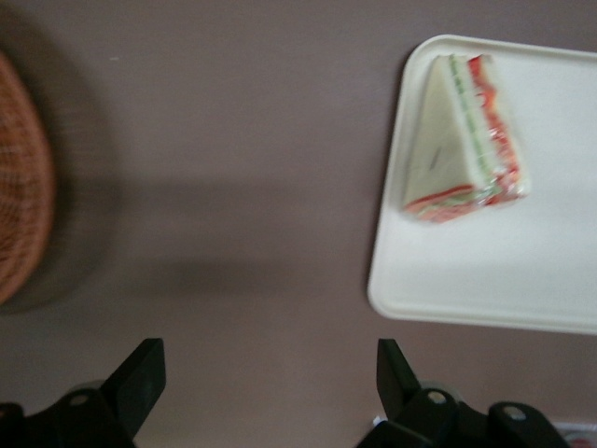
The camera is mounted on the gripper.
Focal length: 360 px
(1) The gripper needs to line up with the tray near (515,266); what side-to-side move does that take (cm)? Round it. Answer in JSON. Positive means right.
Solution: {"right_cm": 23}
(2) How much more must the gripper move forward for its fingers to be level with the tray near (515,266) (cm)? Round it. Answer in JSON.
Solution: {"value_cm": 20}
